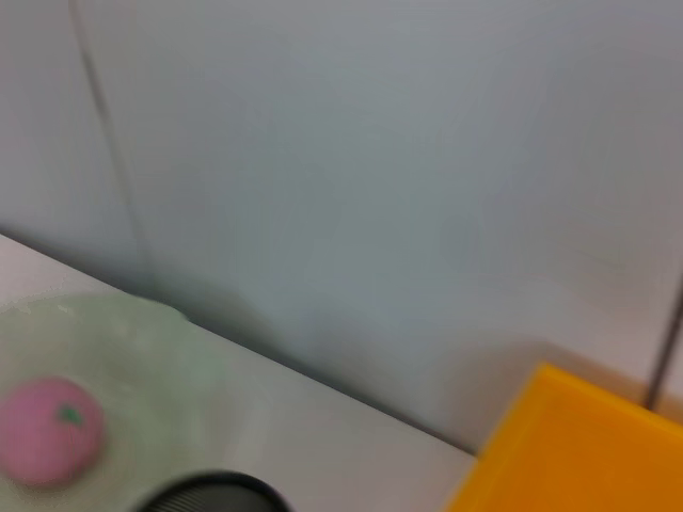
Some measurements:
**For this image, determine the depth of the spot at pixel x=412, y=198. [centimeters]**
That's 36.3 cm.

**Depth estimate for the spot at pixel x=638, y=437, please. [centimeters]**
Depth: 35.3 cm.

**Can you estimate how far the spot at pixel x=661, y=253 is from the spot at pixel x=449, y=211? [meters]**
Straight line: 0.105 m.

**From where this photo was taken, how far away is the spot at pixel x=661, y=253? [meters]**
I'd say 0.304 m.

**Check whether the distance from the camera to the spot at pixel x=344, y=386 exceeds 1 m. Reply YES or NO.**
NO

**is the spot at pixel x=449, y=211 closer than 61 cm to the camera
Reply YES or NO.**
YES

